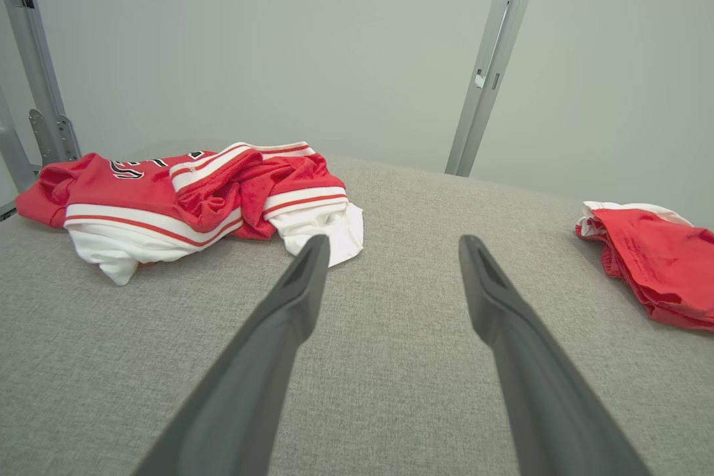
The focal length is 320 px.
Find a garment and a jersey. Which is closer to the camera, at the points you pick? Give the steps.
Garment: pixel (681, 271), depth: about 29.7 cm
Jersey: pixel (160, 192), depth: about 25.5 cm
Depths: 25.5 < 29.7
Answer: jersey
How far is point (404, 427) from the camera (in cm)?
18.5
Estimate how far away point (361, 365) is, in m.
0.21
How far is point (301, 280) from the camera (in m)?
0.08
